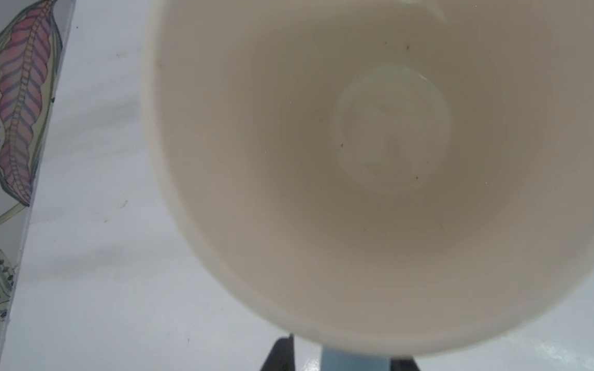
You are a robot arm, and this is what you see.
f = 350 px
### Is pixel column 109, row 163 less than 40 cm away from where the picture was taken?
yes

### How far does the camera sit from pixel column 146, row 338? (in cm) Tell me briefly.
From the lens, pixel column 146, row 338 is about 19.6 cm away.

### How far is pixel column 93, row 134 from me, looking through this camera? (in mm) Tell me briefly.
In camera coordinates, pixel column 93, row 134 has a depth of 200 mm.

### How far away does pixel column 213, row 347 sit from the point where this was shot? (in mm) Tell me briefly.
Seen from the camera, pixel column 213, row 347 lies at a depth of 185 mm.

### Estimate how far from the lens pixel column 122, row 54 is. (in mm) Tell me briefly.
Looking through the camera, pixel column 122, row 54 is about 192 mm away.

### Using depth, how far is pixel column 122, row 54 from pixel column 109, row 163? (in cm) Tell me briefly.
From pixel column 122, row 54 to pixel column 109, row 163 it is 5.4 cm.

